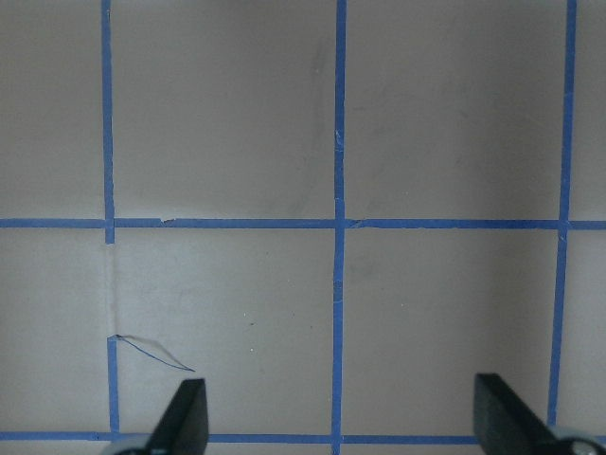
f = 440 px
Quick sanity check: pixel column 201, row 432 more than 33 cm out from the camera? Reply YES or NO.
NO
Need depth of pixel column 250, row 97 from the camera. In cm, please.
45.9
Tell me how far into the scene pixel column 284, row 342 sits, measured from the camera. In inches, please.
18.9
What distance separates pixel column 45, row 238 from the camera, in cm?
47.2
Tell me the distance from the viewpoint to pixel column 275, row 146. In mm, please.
463
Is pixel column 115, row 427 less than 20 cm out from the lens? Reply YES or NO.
NO
